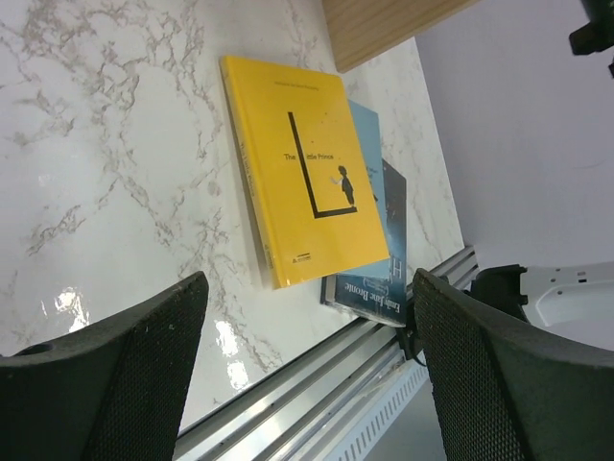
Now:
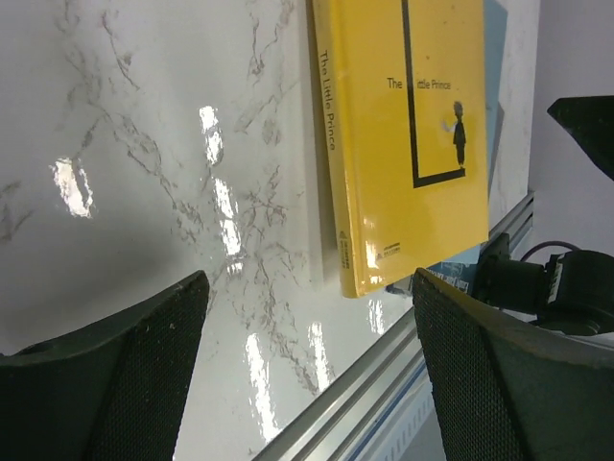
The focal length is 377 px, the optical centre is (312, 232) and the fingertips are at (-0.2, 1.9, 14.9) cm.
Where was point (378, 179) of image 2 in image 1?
[286, 212]
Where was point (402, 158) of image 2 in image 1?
[303, 200]
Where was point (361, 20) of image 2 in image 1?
[261, 125]
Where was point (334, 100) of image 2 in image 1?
[250, 168]
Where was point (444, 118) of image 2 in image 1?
[332, 176]
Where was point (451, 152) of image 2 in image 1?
[341, 196]
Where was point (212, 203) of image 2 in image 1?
[178, 225]
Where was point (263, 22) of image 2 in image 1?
[204, 132]
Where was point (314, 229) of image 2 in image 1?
[250, 249]
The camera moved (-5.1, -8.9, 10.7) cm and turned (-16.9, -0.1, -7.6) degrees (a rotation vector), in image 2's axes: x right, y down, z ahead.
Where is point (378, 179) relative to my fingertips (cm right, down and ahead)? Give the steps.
Match in image 1: (286, 212)
Lens distortion: small
Without the rotation = (286, 212) rotated by (16.9, 0.1, 7.6) degrees = (296, 92)
Parallax in y = 92 − 179 = -87 px
Pixels from centre = 92 − 232 = -140 px
Depth = (focal length × move down − pixels from centre × move ahead) / parallax = (377 × (-8.9) − (-140) × 10.7) / (-87) = (-3355.3 − (-1498)) / (-87) = -1857.3 / (-87) = 21.3 cm
Right of the camera = (x − centre x) × depth / focal length = (378 − 312) × 21.3 / 377 = 3.7 cm
Down from the camera = (y − centre y) × depth / focal length = (179 − 232) × 21.3 / 377 = -3.0 cm
From the fingertips = (right, down, depth) − fingertips = (3.7, -3.0, 21.3) − (-0.2, 1.9, 14.9) = (3.9, -4.9, 6.4) cm
If I closed now, would that point be between the fingertips? no
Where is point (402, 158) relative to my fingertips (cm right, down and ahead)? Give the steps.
Match in image 1: (303, 200)
Lens distortion: small
Without the rotation = (303, 200) rotated by (16.9, 0.1, 7.6) degrees = (315, 81)
Parallax in x = 315 − 402 = -87 px
Pixels from centre = 315 − 312 = 3 px
Depth = (focal length × move right − pixels from centre × move ahead) / parallax = (377 × (-5.1) − 3 × 10.7) / (-87) = (-1922.7 − 32.1) / (-87) = -1954.8 / (-87) = 22.5 cm
Right of the camera = (x − centre x) × depth / focal length = (402 − 312) × 22.5 / 377 = 5.4 cm
Down from the camera = (y − centre y) × depth / focal length = (158 − 232) × 22.5 / 377 = -4.4 cm
From the fingertips = (right, down, depth) − fingertips = (5.4, -4.4, 22.5) − (-0.2, 1.9, 14.9) = (5.6, -6.3, 7.6) cm
If I closed now, would that point be between the fingertips? no
